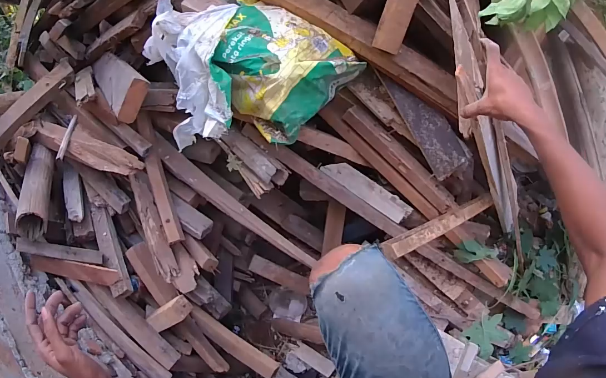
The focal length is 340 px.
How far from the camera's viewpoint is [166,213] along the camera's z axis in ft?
2.853

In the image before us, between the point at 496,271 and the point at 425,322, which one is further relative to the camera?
the point at 496,271

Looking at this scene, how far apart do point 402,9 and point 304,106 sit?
28.9 centimetres

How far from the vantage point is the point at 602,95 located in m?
0.711

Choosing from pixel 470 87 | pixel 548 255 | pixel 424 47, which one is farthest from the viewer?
pixel 548 255

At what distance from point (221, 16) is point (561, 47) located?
40.24 inches

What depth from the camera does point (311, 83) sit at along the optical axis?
2.219 feet

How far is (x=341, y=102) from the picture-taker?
0.887 metres

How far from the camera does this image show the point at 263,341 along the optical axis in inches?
46.94

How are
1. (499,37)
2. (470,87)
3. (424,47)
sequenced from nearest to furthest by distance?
(470,87), (499,37), (424,47)

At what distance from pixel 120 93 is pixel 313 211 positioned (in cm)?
78.8

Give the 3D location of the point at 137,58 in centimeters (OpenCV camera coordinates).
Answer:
(-56.8, -41.5, 98.6)

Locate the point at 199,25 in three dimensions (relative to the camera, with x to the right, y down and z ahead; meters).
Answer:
(-0.232, -0.339, 0.646)

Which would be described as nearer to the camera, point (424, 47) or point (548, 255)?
point (424, 47)

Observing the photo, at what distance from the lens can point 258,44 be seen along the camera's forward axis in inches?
25.25

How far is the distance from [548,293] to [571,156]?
0.860 m

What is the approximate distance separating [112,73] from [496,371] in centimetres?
126.0

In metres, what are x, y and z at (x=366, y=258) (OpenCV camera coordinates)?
(0.066, 0.074, 0.353)

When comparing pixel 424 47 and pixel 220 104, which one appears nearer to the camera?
pixel 220 104

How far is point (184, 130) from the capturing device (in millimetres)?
706

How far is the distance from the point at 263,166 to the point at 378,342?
528mm

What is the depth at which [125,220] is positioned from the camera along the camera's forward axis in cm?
102.8

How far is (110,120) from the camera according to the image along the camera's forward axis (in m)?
0.901
